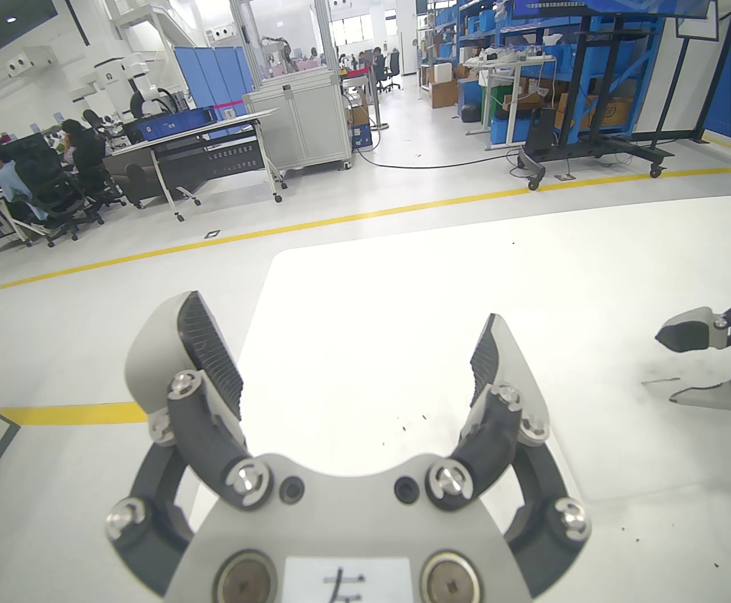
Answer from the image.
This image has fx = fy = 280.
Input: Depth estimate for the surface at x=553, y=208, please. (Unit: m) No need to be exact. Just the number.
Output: 1.8
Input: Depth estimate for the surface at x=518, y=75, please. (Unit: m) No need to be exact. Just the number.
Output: 2.2
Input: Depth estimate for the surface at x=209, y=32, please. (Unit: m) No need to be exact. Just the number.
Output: 4.8
